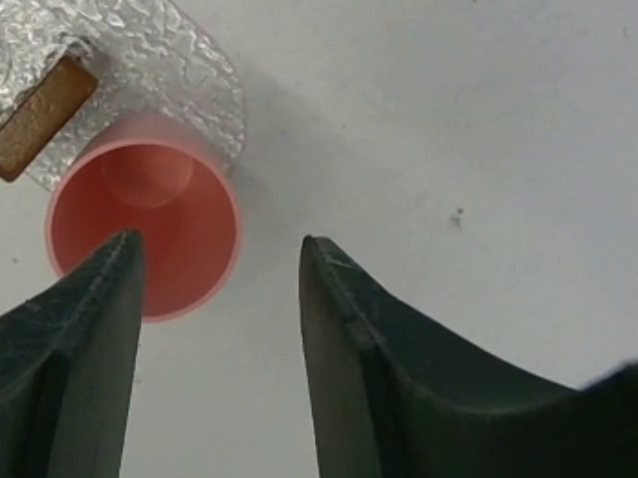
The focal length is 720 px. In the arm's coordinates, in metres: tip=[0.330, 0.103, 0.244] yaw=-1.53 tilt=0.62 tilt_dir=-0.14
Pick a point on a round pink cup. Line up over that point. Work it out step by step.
Round pink cup: at (149, 178)
Going straight down, the gripper lands at: (168, 79)
Error right in the picture: about -0.011 m
Error up in the picture: about -0.054 m
Picture right, in the arm's axes = (cos(yaw), sin(yaw)) = (cos(-1.53), sin(-1.53)) = (0.041, -0.999)
Picture up, in the arm's axes = (-sin(yaw), cos(yaw)) = (0.999, 0.041)
Move = error right * picture right + error up * picture up = -0.011 * (0.041, -0.999) + (-0.054) * (0.999, 0.041) = (-0.054, 0.009) m
New position = tip + move = (0.330, 0.103) + (-0.054, 0.009) = (0.276, 0.112) m
Distance to move = sqrt((-0.054)^2 + 0.009^2) = 0.055 m
Lined up already (within 0.02 m)? 0.055 >= 0.02, so no
